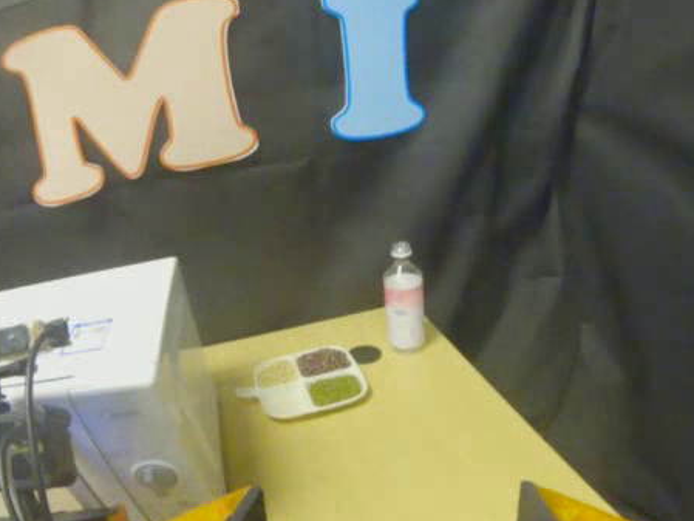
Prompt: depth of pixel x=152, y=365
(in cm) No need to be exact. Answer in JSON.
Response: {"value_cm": 37}

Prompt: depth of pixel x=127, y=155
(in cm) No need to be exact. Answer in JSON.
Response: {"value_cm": 68}

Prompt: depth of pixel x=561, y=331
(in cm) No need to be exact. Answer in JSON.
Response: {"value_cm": 97}

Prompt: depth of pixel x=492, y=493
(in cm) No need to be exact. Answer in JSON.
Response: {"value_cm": 46}

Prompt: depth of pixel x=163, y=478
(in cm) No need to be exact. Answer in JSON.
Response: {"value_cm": 38}

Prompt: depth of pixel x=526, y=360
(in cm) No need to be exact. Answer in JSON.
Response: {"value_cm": 101}

